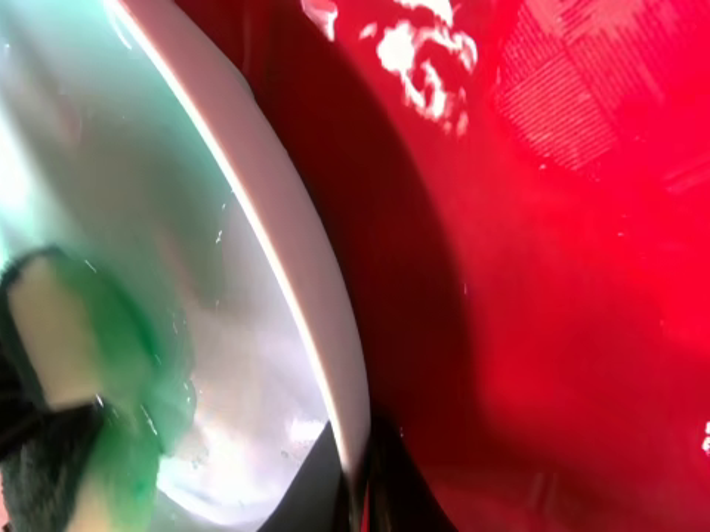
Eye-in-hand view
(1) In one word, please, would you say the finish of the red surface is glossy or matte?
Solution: Glossy
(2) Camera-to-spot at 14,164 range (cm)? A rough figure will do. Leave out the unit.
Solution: 13
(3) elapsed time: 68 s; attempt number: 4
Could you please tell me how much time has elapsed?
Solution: The elapsed time is 68 seconds.
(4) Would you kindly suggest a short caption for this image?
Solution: White curved rim on glossy red
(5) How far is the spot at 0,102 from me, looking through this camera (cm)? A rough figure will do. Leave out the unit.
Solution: 12
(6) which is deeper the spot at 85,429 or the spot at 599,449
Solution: spot at 85,429
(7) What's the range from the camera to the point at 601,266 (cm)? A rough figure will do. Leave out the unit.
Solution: 6
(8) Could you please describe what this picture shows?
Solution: A close-up view shows the curved rim of a white dish-like object against a shiny red surface, with a blurry green and beige shape at the left and dark gripper tips at the bottom.
